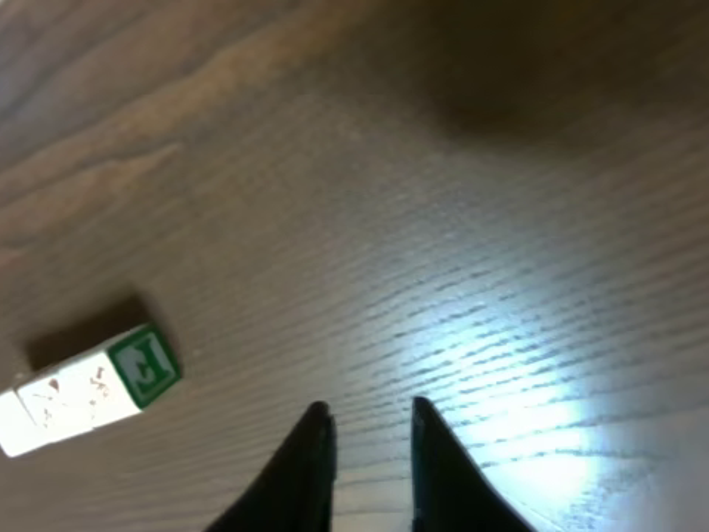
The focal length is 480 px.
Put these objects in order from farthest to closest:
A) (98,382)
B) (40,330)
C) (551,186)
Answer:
(40,330) → (98,382) → (551,186)

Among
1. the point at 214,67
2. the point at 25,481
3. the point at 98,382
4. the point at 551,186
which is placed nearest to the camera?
the point at 551,186

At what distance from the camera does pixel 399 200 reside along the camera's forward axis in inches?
6.66

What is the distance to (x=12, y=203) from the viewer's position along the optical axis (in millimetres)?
226

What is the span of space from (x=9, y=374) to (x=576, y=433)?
0.284 m

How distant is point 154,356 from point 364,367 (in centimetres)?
9.4

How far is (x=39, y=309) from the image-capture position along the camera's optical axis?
0.240 metres

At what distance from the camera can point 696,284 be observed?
0.487 ft

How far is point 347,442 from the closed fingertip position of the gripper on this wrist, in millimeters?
120

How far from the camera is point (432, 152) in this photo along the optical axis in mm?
161

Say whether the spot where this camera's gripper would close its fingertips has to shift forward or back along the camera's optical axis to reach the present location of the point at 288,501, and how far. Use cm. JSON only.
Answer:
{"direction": "back", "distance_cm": 3.6}

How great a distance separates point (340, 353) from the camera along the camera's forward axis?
19.5 centimetres

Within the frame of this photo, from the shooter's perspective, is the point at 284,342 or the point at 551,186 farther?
the point at 284,342

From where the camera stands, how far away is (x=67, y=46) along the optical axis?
7.57 inches

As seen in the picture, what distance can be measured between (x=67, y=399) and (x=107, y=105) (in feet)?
0.410

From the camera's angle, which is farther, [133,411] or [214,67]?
[133,411]

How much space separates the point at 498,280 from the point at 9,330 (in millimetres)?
247

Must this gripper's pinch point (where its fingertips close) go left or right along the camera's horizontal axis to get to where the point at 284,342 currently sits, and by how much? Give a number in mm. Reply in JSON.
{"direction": "left", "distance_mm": 31}

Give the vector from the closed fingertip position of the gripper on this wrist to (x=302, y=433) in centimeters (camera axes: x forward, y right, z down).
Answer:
(-1.7, -1.0, -0.7)

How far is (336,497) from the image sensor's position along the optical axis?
0.219 m

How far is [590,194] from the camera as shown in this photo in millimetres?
150

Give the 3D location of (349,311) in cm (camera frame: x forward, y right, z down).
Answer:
(18.8, -0.2, 1.8)

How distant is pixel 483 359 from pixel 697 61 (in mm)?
114

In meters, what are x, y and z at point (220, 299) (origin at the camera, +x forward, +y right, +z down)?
(0.205, -0.057, 0.014)

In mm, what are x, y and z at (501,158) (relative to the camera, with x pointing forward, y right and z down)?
(155, 48, -35)

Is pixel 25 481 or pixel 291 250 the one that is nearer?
pixel 291 250

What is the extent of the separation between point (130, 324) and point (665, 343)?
0.218 meters
